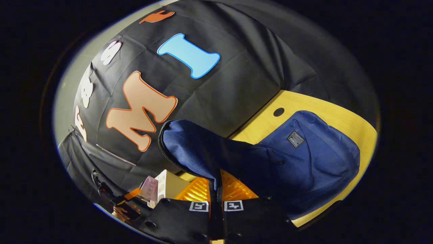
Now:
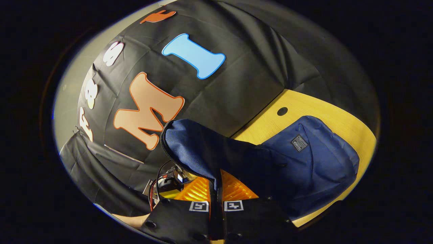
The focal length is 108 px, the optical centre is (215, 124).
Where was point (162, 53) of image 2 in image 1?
[157, 52]
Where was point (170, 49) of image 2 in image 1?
[165, 48]
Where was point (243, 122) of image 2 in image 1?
[239, 123]
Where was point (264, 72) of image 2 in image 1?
[259, 72]
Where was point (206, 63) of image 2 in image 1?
[200, 62]
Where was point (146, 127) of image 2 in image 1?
[138, 128]
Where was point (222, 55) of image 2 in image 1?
[217, 55]
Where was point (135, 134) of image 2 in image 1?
[127, 135]
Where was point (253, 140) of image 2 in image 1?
[250, 140]
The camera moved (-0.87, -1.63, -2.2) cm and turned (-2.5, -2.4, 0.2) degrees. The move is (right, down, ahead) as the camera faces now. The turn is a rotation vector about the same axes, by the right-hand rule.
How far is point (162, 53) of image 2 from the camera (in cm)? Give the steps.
Same point in image 1: (157, 52)
Lens distortion: too large to triangulate
Depth by eye ≈ 38.9 cm
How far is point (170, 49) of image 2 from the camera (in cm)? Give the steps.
Same point in image 1: (165, 48)
Lens distortion: too large to triangulate
Depth by eye ≈ 38.5 cm
